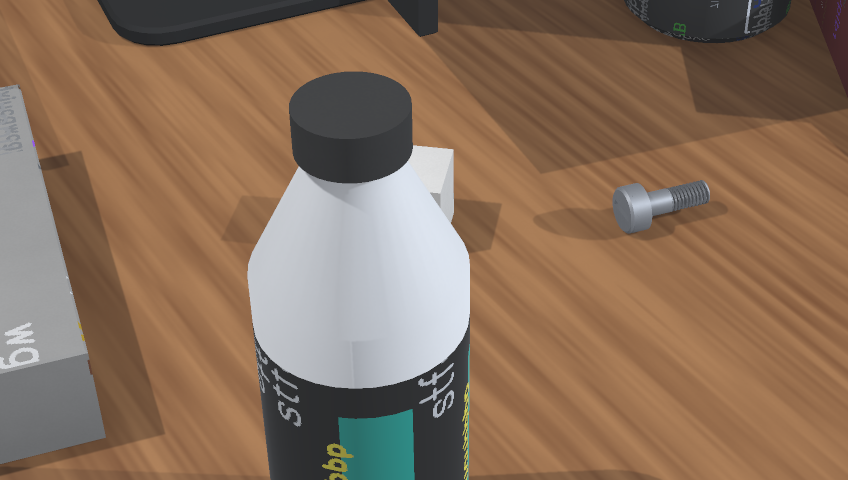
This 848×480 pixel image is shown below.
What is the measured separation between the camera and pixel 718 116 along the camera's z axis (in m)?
0.65

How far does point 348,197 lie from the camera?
1.174ft

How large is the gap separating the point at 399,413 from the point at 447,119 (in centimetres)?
28.5

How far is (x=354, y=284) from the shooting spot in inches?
14.27

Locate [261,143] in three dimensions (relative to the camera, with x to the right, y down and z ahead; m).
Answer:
(-0.071, -0.042, 0.638)

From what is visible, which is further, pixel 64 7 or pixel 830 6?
pixel 64 7

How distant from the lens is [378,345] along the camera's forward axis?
14.46 inches

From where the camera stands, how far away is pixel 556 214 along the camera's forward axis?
1.954 ft

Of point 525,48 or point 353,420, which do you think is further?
point 525,48

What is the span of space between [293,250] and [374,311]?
0.084 ft

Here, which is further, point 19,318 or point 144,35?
point 144,35

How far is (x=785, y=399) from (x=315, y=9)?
32.6cm

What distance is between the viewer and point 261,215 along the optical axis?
598 millimetres

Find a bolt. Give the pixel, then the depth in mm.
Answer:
(654, 203), 580 mm

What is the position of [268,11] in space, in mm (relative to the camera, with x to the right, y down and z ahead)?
(-76, -111, 713)

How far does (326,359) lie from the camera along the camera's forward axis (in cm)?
37.1

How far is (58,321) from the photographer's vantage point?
486 millimetres

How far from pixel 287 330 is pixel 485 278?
0.20 metres
